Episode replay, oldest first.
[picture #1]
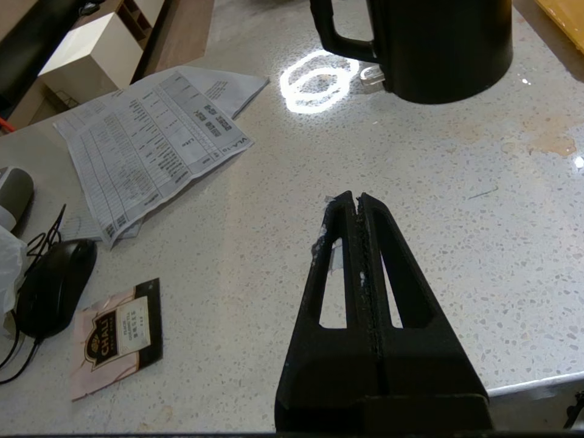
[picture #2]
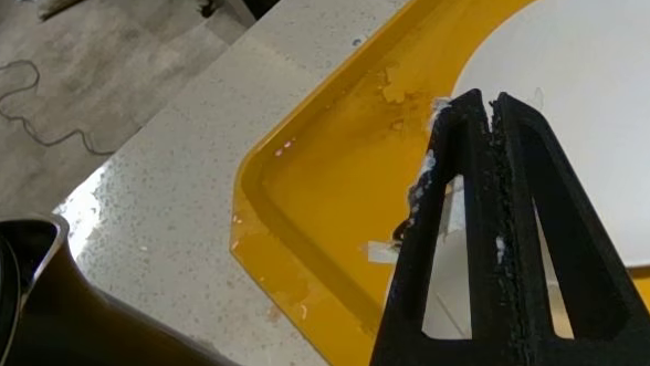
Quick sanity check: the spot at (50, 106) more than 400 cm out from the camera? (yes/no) No.
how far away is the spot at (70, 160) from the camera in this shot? 181.2 cm.
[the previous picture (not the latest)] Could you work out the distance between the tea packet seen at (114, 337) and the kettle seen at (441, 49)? 40.8 cm.
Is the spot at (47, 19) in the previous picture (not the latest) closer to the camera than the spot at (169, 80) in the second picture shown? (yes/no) No.
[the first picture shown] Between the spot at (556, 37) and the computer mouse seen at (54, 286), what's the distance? 57.8 cm.
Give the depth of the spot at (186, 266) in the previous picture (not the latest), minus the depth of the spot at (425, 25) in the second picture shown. -9.6 cm.
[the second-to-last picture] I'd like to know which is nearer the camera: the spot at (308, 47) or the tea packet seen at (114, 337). The tea packet seen at (114, 337).
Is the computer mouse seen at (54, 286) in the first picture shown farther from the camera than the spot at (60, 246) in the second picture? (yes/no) Yes.
